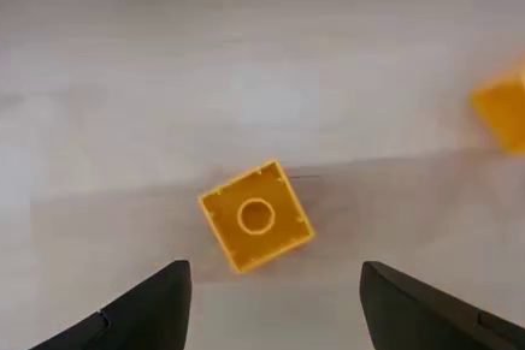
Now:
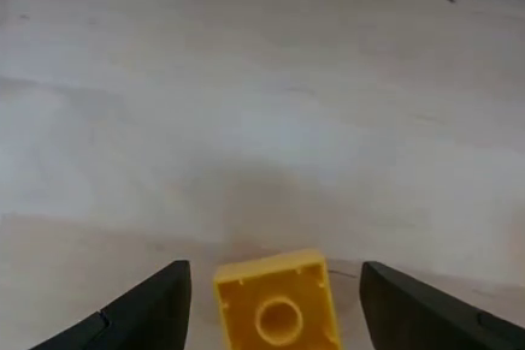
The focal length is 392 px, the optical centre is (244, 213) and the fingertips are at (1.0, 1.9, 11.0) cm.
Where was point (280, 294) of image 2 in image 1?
[251, 196]
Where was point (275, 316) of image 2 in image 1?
[252, 213]
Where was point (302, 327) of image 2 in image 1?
[275, 216]
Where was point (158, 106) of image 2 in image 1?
[126, 85]
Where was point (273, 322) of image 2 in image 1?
[252, 218]
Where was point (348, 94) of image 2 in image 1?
[270, 35]
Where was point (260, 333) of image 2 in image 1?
[244, 229]
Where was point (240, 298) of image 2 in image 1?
[221, 206]
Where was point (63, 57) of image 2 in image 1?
[44, 67]
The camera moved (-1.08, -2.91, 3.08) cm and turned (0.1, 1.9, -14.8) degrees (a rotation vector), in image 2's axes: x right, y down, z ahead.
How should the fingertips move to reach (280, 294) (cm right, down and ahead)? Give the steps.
Same point in image 1: (251, 196)
Lens distortion: small
Without the rotation = (251, 196) rotated by (-0.1, -1.9, 14.8) degrees = (242, 197)
Parallax in y = 197 - 294 = -97 px
Pixels from centre = 197 - 213 = -16 px
Depth = (focal length * move down - pixels from centre * move ahead) / parallax = (392 * (-2.91) - (-16) * 3.08) / (-97) = (-1140.72 - (-49.28)) / (-97) = -1091.44 / (-97) = 11.3 cm
Right of the camera = (x - centre x) * depth / focal length = (280 - 244) * 11.3 / 392 = 1.0 cm
Down from the camera = (y - centre y) * depth / focal length = (294 - 213) * 11.3 / 392 = 2.3 cm
From the fingertips = (right, down, depth) - fingertips = (1.0, 2.3, 11.3) - (1.0, 1.9, 11.0) = (0.0, 0.4, 0.3) cm
Would closing now pinch that exact spot? yes
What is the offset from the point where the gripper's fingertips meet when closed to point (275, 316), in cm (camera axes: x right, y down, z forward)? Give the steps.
Same point in image 1: (252, 213)
Lens distortion: small
Without the rotation = (252, 213) rotated by (-0.1, -1.9, 14.8) degrees = (239, 214)
Parallax in y = 214 - 316 = -102 px
Pixels from centre = 214 - 213 = 1 px
Depth = (focal length * move down - pixels from centre * move ahead) / parallax = (392 * (-2.91) - 1 * 3.08) / (-102) = (-1140.72 - 3.08) / (-102) = -1143.8 / (-102) = 11.2 cm
Right of the camera = (x - centre x) * depth / focal length = (275 - 244) * 11.2 / 392 = 0.9 cm
Down from the camera = (y - centre y) * depth / focal length = (316 - 213) * 11.2 / 392 = 2.9 cm
From the fingertips = (right, down, depth) - fingertips = (0.9, 2.9, 11.2) - (1.0, 1.9, 11.0) = (-0.1, 1.0, 0.2) cm
Would closing now pinch that exact spot? maybe
